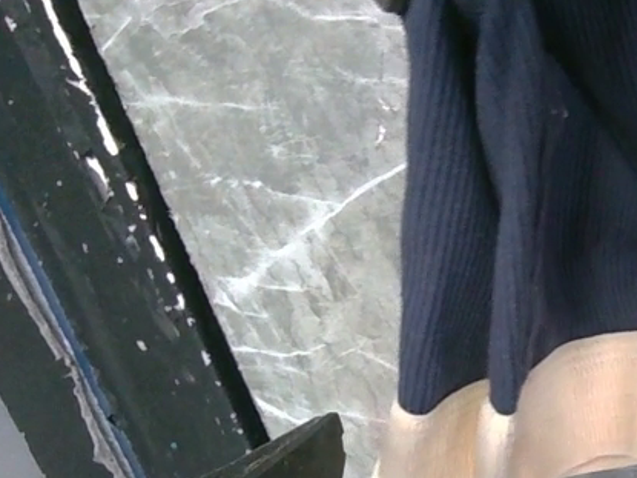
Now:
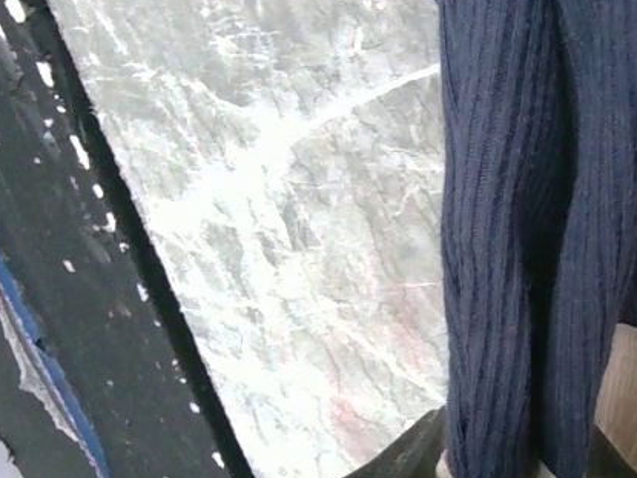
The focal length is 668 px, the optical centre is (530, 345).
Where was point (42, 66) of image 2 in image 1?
[129, 186]
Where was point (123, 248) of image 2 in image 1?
[190, 322]
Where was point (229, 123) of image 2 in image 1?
[281, 208]
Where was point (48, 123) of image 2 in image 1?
[131, 229]
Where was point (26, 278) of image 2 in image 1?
[102, 363]
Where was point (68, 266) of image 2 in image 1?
[141, 346]
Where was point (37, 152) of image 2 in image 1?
[120, 254]
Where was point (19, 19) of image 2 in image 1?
[113, 152]
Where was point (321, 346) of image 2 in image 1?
[360, 379]
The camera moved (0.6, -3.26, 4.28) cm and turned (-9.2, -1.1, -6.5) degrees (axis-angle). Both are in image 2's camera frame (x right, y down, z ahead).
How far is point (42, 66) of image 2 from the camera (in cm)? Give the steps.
Match in image 1: (129, 186)
Lens distortion: too large to triangulate
Estimated depth ≈ 18.2 cm
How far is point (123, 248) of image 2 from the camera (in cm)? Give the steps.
Match in image 1: (190, 322)
Lens distortion: small
Corrected for the turn = (190, 322) rotated by (9.2, 1.1, 6.5) degrees = (209, 175)
Disparity in x = 209 − 123 = 86 px
Pixels from centre = 209 − 530 = -321 px
Depth = (focal length × move right − pixels from centre × move ahead) ÷ disparity = (668 × 0.6 − (-321) × 4.28) ÷ 86 = (400.8 − (-1373.88)) ÷ 86 = 1774.68 ÷ 86 = 20.6 cm
